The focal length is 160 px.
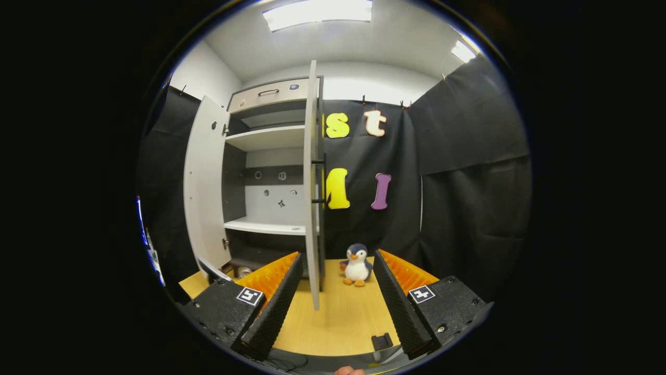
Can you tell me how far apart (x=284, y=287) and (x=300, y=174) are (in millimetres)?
788

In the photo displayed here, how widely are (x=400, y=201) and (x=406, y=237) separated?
327 millimetres

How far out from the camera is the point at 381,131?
1043mm

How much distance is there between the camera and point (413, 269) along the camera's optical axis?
0.331 ft

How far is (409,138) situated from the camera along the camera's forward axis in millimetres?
1049

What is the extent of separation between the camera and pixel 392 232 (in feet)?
3.594

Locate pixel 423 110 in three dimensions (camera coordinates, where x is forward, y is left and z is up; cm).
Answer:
(87.0, -71.8, 81.4)

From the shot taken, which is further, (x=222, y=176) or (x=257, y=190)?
(x=257, y=190)

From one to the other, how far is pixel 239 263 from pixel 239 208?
342mm

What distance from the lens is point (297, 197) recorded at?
2.758 feet

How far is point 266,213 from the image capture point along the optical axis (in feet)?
2.747

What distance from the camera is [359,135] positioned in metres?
1.037

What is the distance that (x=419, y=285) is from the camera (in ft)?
0.258

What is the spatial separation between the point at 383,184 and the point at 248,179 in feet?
2.907

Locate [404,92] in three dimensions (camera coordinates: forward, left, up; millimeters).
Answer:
(1048, -713, 1216)

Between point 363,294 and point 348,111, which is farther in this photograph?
point 348,111

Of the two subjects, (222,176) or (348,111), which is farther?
(348,111)
